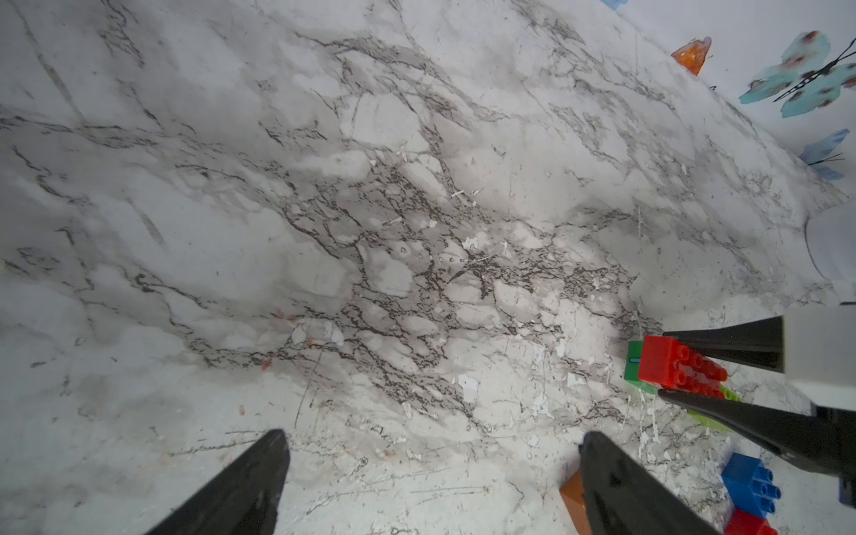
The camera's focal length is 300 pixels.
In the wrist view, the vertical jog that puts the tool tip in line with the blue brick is 6.8 inches down.
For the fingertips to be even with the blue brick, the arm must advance 3.5 inches.
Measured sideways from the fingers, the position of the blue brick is 10.6 inches right.
